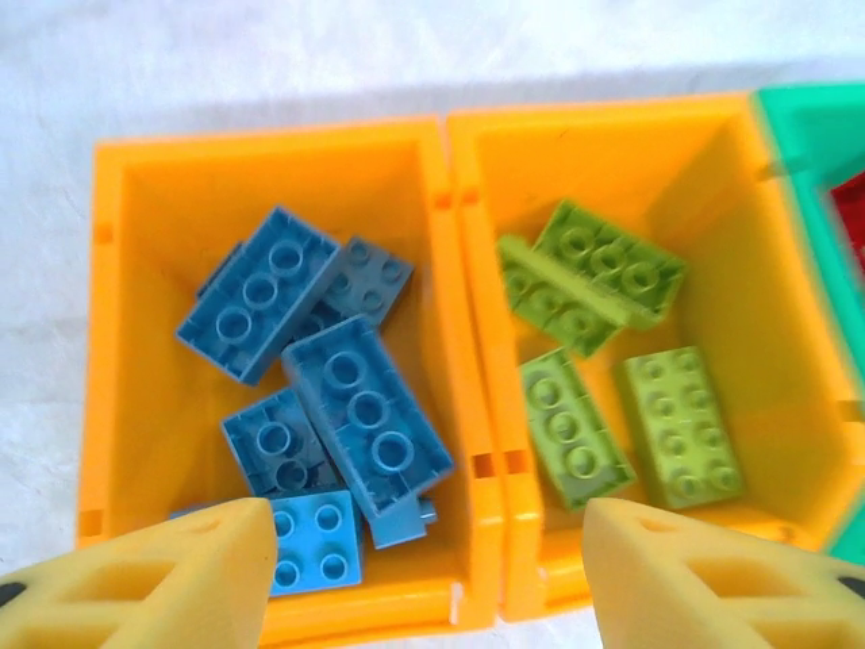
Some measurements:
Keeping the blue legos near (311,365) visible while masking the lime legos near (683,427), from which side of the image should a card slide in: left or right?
right
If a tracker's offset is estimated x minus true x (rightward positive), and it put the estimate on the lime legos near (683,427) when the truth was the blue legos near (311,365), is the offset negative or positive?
positive
